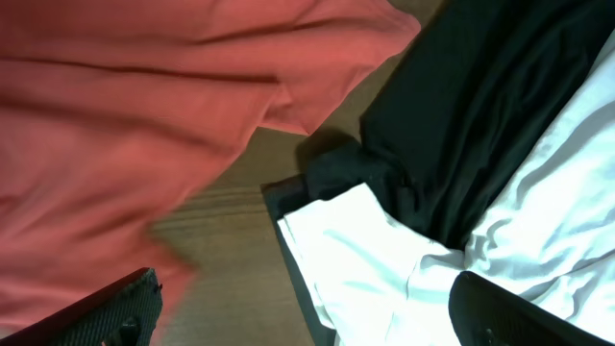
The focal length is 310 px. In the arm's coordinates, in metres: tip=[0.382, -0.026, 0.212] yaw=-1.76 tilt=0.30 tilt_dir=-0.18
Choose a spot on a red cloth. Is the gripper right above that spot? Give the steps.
Red cloth: at (146, 81)
Spot straight below the gripper: (307, 178)
Gap right in the picture ≈ -0.158 m
Gap up in the picture ≈ 0.096 m
Picture right, in the arm's axes = (cos(yaw), sin(yaw)) = (cos(-1.76), sin(-1.76)) = (-0.188, -0.982)
Picture up, in the arm's axes = (-sin(yaw), cos(yaw)) = (0.982, -0.188)
Move = gap right × picture right + gap up × picture up = -0.158 × (-0.188, -0.982) + 0.096 × (0.982, -0.188) = (0.124, 0.137) m
New position = tip + move = (0.382, -0.026) + (0.124, 0.137) = (0.506, 0.111) m
Distance to move = √(0.124² + 0.137²) = 0.185 m
Lined up (within 0.02 m)? 0.185 ≥ 0.02, so no
